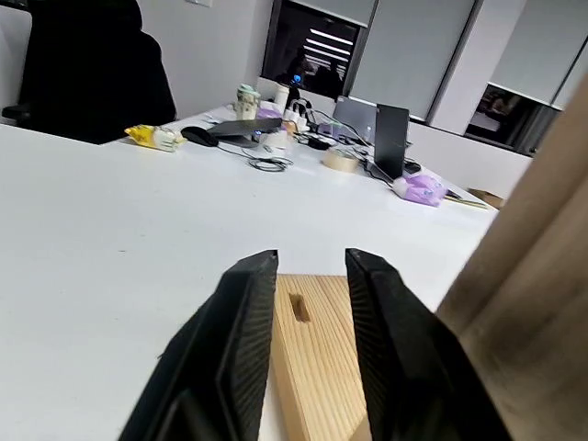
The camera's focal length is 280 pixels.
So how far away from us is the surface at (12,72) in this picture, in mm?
1086 mm
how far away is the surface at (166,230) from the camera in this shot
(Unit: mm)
340 mm
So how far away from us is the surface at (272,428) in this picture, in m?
0.173 m
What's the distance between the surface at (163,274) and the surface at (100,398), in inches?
4.8 in
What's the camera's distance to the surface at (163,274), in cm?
27.1 cm
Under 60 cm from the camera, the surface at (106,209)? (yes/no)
yes
